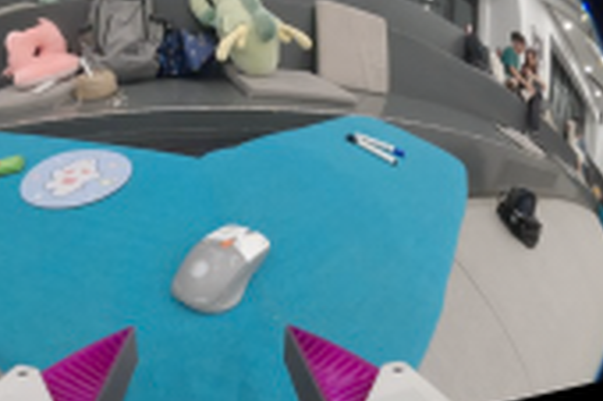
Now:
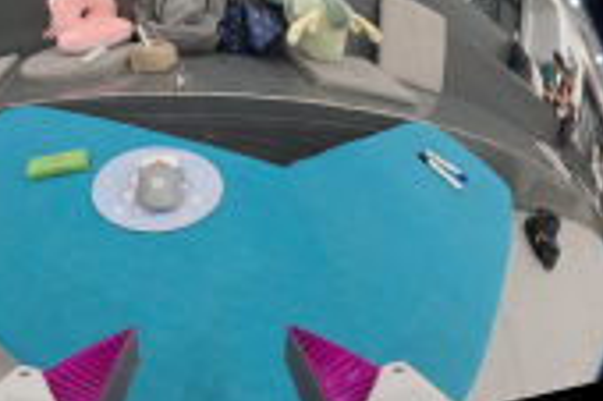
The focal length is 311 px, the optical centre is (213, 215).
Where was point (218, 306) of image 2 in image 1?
[107, 260]
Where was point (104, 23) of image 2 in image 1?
[54, 58]
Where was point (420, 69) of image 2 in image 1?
[363, 73]
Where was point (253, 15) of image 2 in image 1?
[188, 40]
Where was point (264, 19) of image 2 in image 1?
[199, 42]
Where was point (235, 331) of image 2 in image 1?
[120, 279]
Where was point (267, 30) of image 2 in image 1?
[201, 51]
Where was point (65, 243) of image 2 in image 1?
out of view
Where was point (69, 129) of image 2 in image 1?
[13, 145]
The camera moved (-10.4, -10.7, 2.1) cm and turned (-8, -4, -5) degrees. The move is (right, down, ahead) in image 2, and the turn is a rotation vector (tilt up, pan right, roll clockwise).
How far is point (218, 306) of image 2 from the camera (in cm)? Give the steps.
Match in image 1: (107, 260)
Lens distortion: small
With the camera's turn undone = (107, 260) rotated by (8, 4, 5) degrees = (130, 208)
Disparity in y = 208 - 306 = -98 px
Pixels from centre = 208 - 215 = -7 px
Depth = (focal length × move down - pixels from centre × move ahead) / disparity = (311 × (-10.7) - (-7) × 2.1) / (-98) = (-3327.7 - (-14.7)) / (-98) = -3313 / (-98) = 33.8 cm
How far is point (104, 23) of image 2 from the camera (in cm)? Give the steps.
Match in image 1: (54, 58)
Lens distortion: too large to triangulate
Estimated depth ≈ 92.8 cm
